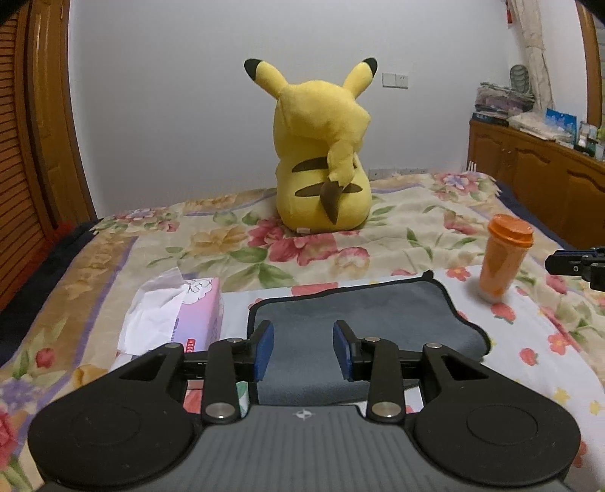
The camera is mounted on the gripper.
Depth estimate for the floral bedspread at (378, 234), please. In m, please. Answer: 0.645
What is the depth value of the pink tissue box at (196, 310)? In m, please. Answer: 0.332
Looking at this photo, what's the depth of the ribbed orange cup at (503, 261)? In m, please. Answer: 0.355
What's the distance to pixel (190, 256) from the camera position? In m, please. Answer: 0.611
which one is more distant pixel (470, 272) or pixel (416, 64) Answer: pixel (416, 64)
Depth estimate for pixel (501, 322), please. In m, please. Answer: 0.358
